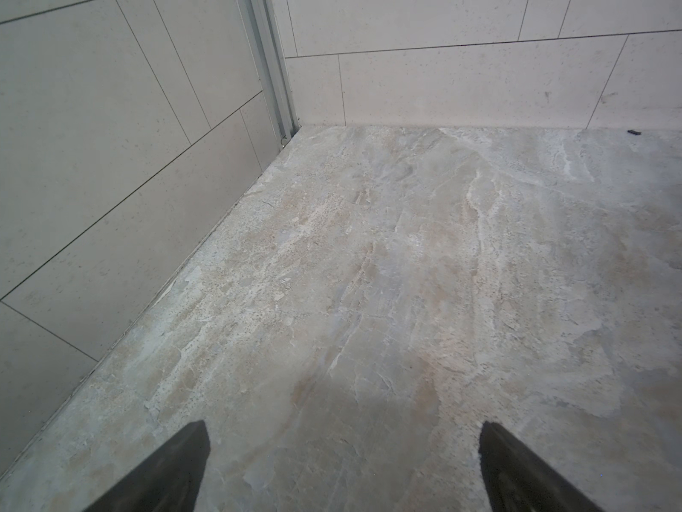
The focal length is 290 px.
(1) The spot at pixel <628, 250> or the spot at pixel <337, 183>: which one is nearer the camera?
Solution: I'd say the spot at pixel <628, 250>.
(2) How far back from the lens is the spot at pixel <303, 221>? Measure in centimetres.
Solution: Approximately 28.0 centimetres.
(3) Which one is more in the foreground, the spot at pixel <439, 410> or the spot at pixel <32, 416>?
Solution: Looks like the spot at pixel <439, 410>.
(4) Depth estimate for the spot at pixel <437, 448>, please. Measure in centimetres.
Solution: Roughly 14.0 centimetres from the viewpoint.
(5) Could you estimate how far the spot at pixel <414, 171> is from the camera? Measure in centimetres.
Solution: Approximately 30.8 centimetres.
(6) How far is it from the spot at pixel <337, 183> over to the spot at pixel <414, 171>? Measure in centimetres.
Solution: About 8.3 centimetres.
(7) I need the actual distance from the spot at pixel <628, 250> to the spot at pixel <437, 448>, not the on-screen one. Measure in centimetres.
Solution: Best guess: 19.3 centimetres.
(8) What is the Euclidean distance between the spot at pixel <303, 221> and the spot at pixel <439, 410>? Measure in centimetres.
Solution: About 19.1 centimetres.
